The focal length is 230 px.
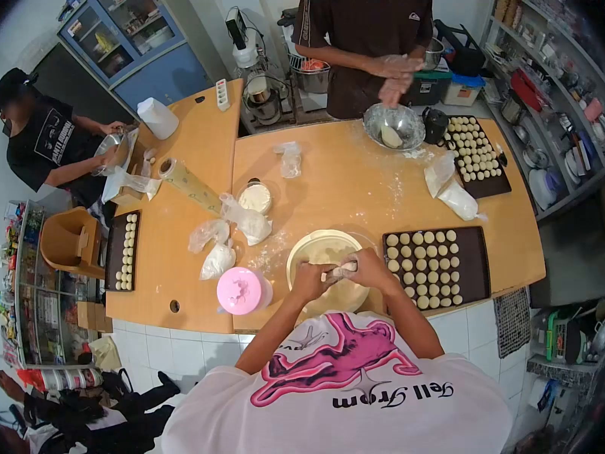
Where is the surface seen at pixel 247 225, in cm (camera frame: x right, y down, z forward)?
(-15.8, -0.4, 65.7)

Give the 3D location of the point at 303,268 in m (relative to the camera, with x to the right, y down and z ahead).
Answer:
(0.003, 0.096, 0.533)

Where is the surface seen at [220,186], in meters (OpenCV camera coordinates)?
(-0.300, -0.148, 0.809)

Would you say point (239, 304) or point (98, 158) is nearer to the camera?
point (239, 304)

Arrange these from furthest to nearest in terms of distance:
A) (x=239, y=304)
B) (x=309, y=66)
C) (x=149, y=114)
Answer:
(x=309, y=66) > (x=149, y=114) > (x=239, y=304)

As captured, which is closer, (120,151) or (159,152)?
(120,151)

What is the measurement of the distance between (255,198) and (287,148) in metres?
0.198

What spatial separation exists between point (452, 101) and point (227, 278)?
7.212 ft

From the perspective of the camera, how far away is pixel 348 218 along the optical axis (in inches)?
27.74

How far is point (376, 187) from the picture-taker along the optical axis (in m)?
0.716

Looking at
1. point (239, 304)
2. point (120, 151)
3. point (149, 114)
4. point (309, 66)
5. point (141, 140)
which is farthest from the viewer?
point (309, 66)

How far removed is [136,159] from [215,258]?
30.97 inches

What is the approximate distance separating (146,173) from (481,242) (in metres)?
1.378

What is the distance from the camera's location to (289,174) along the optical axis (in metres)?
0.760

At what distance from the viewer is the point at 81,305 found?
129.9 cm

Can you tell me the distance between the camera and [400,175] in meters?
0.717

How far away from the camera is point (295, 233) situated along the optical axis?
722 mm

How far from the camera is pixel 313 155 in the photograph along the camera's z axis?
0.788 meters

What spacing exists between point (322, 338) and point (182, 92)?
1.909m

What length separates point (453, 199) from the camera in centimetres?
63.3

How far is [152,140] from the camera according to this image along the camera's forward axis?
0.964m

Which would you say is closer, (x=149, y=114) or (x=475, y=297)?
(x=475, y=297)

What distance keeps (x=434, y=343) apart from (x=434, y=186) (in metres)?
0.506
